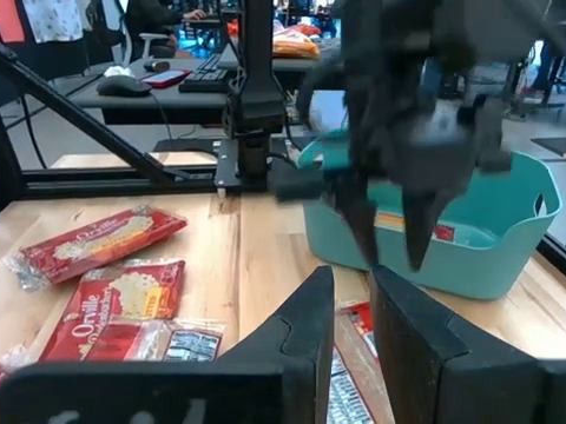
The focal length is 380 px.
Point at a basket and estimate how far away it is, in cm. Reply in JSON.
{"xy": [493, 224], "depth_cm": 51.3}
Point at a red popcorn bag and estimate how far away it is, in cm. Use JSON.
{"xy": [135, 340], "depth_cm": 32.0}
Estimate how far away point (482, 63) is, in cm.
20.0
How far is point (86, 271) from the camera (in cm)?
40.7
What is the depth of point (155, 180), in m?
0.58
